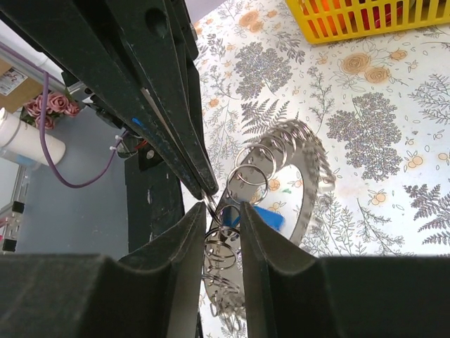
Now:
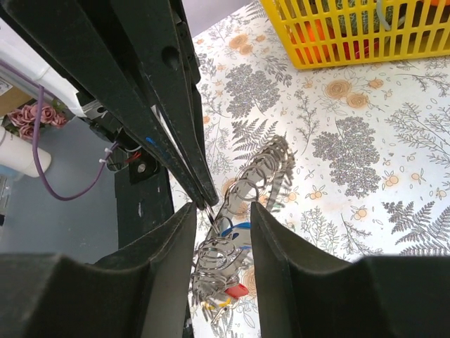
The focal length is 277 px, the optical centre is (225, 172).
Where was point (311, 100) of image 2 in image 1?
[325, 77]
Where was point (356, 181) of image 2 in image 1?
[374, 163]
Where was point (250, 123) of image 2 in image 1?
[260, 104]
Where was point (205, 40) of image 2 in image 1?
[214, 20]
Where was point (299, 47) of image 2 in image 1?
[312, 18]
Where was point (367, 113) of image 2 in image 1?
[388, 88]
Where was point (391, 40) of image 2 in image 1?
[417, 3]
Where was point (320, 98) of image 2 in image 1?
[335, 75]
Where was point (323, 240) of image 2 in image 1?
[337, 227]
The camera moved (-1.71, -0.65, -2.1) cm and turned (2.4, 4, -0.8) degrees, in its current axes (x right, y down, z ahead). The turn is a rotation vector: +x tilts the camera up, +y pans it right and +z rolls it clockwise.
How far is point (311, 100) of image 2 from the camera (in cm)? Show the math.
In image 1: (325, 77)
Lens distortion: small
Without the rotation = (325, 77) rotated by (-2.4, -4, 0.8) degrees = (304, 93)
Disparity in x = 304 - 311 = -7 px, too small to triangulate
Depth by eye ≈ 46.7 cm
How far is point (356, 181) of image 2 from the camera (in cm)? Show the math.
In image 1: (374, 163)
Lens distortion: small
Without the rotation = (374, 163) rotated by (-2.4, -4, 0.8) degrees = (350, 177)
Disparity in x = 350 - 356 = -6 px, too small to triangulate
Depth by eye ≈ 37.4 cm
